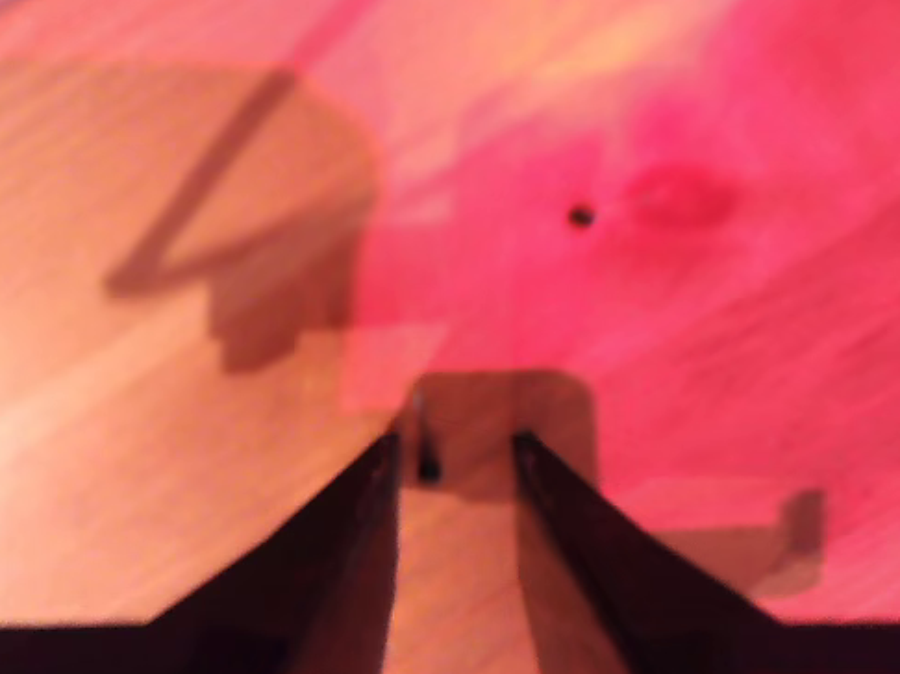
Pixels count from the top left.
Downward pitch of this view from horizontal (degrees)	73
